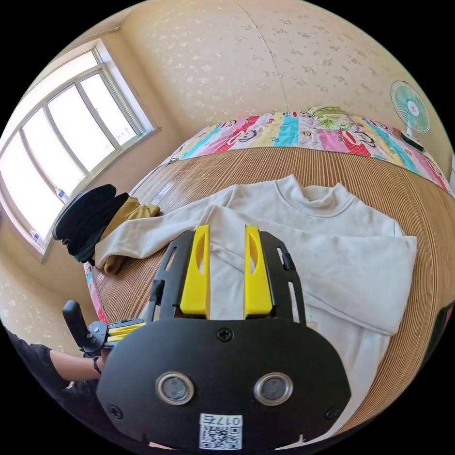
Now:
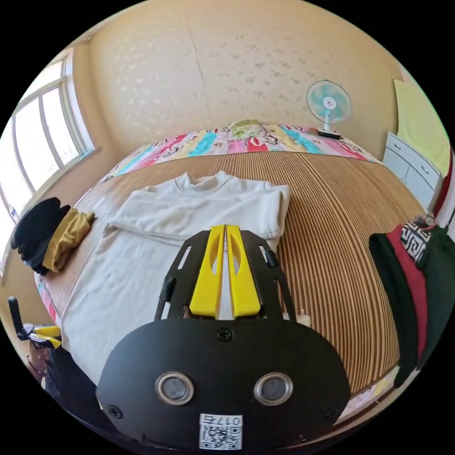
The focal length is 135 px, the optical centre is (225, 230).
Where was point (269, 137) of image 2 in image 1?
[364, 134]
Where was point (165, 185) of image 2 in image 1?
[261, 187]
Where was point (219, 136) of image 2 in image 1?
[302, 122]
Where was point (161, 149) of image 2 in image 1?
[233, 132]
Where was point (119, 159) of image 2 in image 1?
[182, 140]
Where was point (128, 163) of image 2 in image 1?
[193, 146]
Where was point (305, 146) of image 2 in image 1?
[402, 158]
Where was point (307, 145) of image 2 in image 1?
[402, 156]
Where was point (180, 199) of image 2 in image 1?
[292, 218]
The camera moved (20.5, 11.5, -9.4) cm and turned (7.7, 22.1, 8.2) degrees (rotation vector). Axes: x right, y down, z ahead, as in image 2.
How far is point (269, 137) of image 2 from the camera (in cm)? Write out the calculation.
Same point in image 1: (364, 134)
Lens distortion: too large to triangulate
Depth ≈ 93.7 cm
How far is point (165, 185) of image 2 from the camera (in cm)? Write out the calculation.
Same point in image 1: (261, 187)
Lens distortion: too large to triangulate
Depth ≈ 56.4 cm
